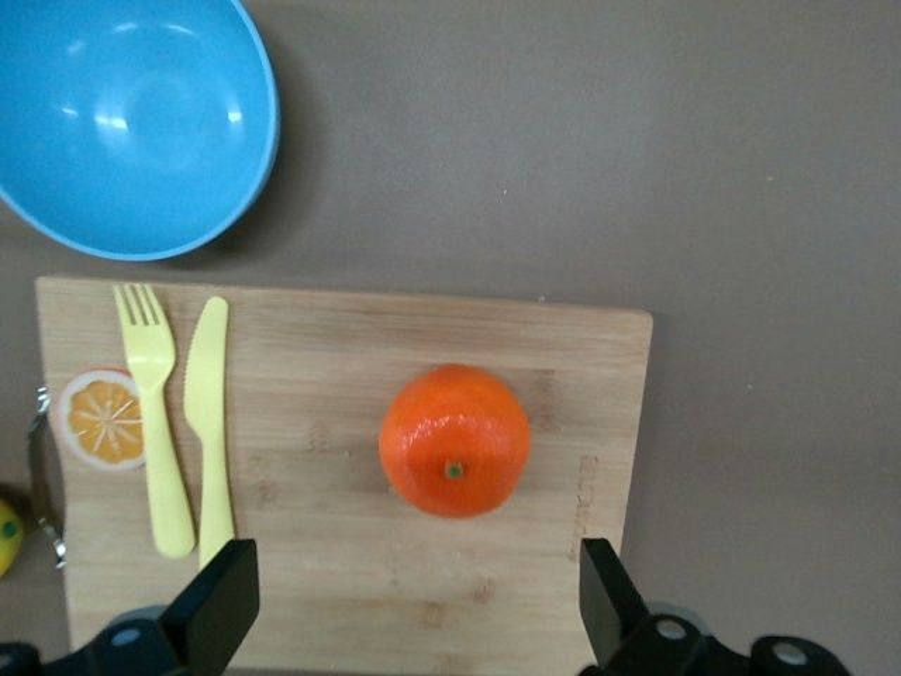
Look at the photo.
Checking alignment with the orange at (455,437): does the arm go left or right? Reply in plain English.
To center on the orange at (455,437), the arm must translate right.

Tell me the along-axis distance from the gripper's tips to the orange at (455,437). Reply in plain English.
Counting only the direction the gripper points, the orange at (455,437) is ahead of the jaw tips by 0.089 meters.

